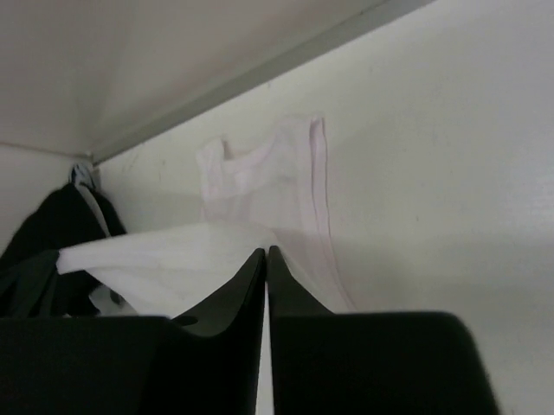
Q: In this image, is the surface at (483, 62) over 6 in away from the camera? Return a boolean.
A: True
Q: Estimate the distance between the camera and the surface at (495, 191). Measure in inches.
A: 8.6 in.
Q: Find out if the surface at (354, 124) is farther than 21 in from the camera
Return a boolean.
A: False
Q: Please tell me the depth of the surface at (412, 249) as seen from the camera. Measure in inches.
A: 9.9 in.
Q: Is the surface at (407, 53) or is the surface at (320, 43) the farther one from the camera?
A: The surface at (320, 43).
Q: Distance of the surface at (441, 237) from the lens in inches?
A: 9.4 in.
